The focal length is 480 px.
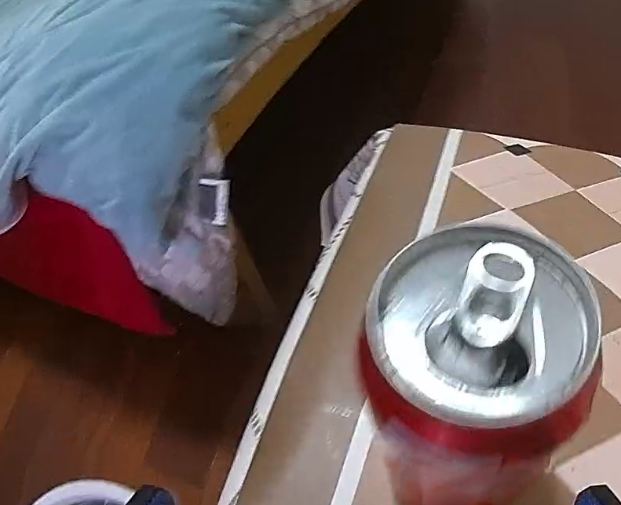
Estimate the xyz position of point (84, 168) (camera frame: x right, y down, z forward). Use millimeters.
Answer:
(-197, -80, 386)

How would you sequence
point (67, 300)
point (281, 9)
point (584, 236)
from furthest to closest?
point (67, 300) > point (281, 9) > point (584, 236)

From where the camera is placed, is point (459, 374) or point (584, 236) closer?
point (459, 374)

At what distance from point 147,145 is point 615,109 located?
115.6 centimetres

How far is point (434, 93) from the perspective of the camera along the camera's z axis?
3.841 ft

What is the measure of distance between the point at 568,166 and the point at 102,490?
0.469 m

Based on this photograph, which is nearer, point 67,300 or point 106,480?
point 106,480

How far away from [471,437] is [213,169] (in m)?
0.427

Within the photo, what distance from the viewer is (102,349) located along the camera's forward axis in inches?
33.47

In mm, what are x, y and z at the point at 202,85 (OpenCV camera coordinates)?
(-98, -151, 405)

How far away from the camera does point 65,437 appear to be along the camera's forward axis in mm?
745

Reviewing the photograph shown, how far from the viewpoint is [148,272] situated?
580mm

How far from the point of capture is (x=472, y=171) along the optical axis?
30.1 cm

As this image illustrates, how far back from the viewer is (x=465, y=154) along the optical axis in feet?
1.028

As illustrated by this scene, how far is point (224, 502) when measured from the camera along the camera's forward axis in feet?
0.653

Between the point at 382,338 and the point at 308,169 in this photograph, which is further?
the point at 308,169

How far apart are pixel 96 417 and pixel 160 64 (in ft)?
2.068

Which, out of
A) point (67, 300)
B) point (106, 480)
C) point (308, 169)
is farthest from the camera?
point (308, 169)

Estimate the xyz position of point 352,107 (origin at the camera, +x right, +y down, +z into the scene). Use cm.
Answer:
(9.8, -37.1, 117.9)

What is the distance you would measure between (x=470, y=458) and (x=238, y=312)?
699mm

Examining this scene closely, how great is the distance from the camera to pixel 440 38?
4.585ft

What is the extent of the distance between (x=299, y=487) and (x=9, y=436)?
2.868ft

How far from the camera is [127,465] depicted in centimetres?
68.6
